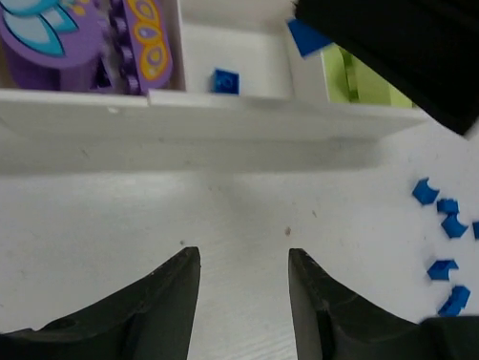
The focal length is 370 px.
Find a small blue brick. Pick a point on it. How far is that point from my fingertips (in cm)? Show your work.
Where the fingertips would meet: at (248, 256), depth ≈ 14.9 cm
Small blue brick: at (226, 81), depth ≈ 23.3 cm
Ahead = object depth − fingertip depth = 23.3 − 14.9 = 8.4 cm
Right of the fingertips ≈ -1.7 cm
Down from the fingertips ≈ -10.0 cm
Straight-line distance = √(ahead² + right² + down²) = √(8.4² + (-1.7)² + (-10.0)²) = 13.2 cm
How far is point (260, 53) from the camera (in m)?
0.25
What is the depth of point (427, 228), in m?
0.30
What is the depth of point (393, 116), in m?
0.22
